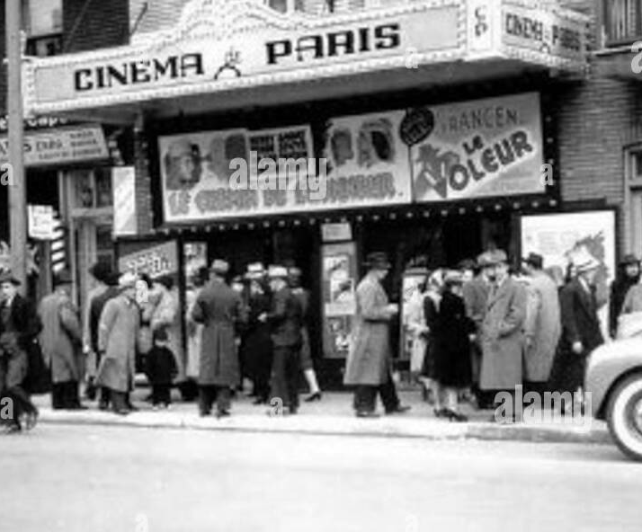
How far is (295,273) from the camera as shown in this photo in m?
18.6

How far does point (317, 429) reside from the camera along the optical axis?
1616cm

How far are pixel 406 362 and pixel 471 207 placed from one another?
90.9 inches

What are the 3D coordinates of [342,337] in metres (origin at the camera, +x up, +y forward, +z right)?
(-1.01, 21.11, 0.30)

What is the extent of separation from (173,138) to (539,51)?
698 centimetres

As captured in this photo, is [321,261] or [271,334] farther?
[321,261]

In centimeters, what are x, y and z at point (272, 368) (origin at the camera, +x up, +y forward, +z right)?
(-122, 1784, -57)

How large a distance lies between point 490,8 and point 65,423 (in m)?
7.02

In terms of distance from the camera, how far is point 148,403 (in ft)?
65.3

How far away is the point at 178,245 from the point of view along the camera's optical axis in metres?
22.8

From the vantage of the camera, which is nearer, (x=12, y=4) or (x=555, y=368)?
(x=555, y=368)

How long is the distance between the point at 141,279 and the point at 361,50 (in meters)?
5.04

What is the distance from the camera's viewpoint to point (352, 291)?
21122mm

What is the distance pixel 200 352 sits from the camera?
17587 mm

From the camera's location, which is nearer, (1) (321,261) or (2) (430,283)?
(2) (430,283)

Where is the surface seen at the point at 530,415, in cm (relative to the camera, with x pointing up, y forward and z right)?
(-160, 1615, 224)

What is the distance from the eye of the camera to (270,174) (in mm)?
21644

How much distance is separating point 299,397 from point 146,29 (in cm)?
685

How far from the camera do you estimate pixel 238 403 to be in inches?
761

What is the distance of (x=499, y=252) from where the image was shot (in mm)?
16458

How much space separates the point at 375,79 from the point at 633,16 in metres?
3.58
